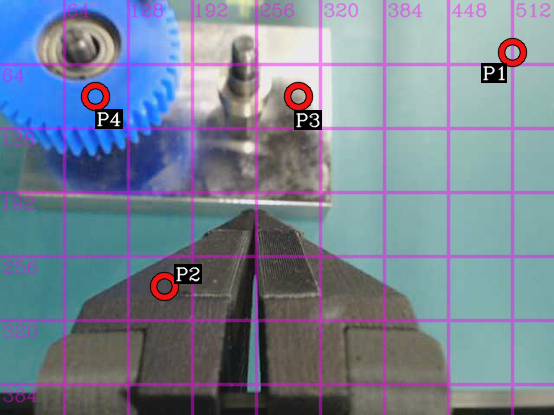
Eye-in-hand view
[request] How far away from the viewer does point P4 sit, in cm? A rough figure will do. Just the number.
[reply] 23
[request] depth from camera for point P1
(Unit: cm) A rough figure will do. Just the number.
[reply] 33
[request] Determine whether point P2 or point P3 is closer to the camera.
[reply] point P2
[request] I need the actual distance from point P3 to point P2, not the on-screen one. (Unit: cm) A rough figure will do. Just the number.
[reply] 21
